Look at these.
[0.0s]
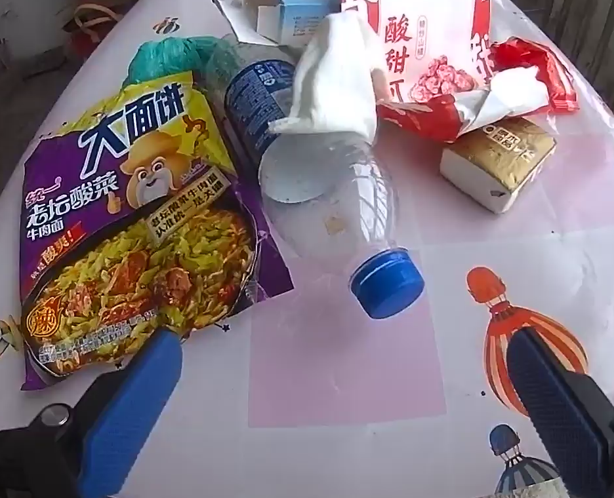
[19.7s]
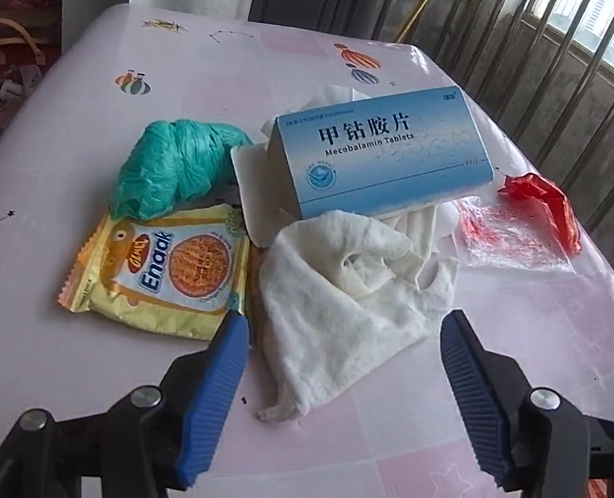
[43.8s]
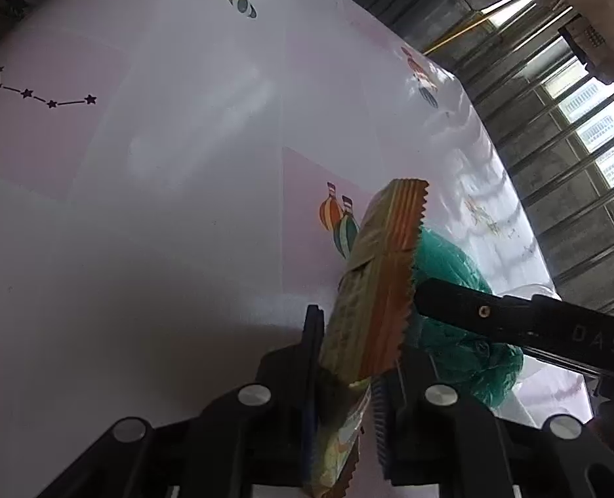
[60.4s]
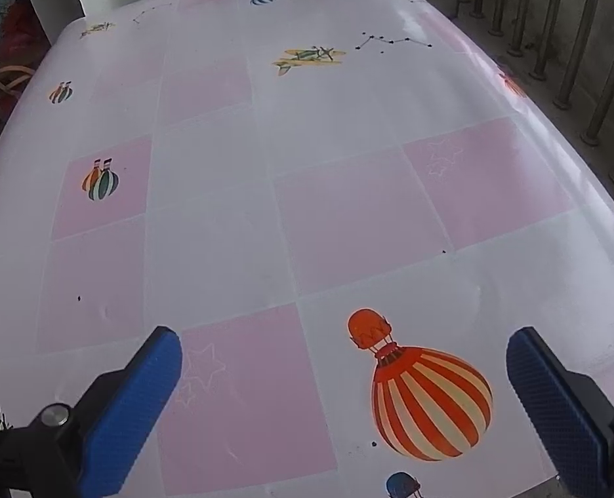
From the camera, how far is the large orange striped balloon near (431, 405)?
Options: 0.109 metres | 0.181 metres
0.181 metres
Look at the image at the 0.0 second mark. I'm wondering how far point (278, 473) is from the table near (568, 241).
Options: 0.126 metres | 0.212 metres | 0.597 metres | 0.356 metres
0.212 metres
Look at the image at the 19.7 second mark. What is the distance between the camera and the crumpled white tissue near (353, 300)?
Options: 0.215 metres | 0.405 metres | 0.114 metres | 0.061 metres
0.215 metres
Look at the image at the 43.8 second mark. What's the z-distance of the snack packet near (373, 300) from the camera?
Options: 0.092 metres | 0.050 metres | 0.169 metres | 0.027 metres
0.092 metres
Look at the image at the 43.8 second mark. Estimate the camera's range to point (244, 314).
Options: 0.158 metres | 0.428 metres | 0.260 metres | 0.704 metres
0.158 metres
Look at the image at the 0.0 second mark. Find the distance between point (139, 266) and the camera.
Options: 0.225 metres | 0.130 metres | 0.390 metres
0.225 metres
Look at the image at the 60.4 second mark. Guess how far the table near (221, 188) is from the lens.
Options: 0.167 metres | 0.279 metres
0.279 metres
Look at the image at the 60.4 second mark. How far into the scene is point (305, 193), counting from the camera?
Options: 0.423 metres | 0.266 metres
0.266 metres
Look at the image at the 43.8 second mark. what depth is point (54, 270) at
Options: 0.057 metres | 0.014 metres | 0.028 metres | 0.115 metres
0.115 metres
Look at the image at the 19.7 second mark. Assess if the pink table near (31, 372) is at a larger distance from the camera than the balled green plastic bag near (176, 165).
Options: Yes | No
No
